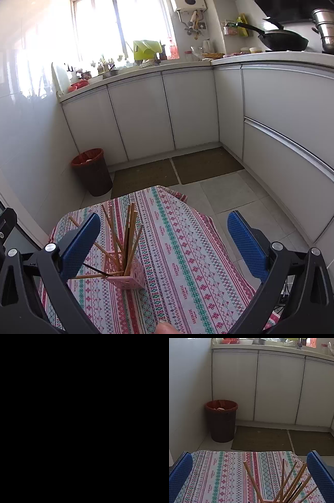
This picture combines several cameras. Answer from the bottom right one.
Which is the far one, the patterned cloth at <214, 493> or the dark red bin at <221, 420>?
the dark red bin

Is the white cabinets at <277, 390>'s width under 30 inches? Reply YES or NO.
YES

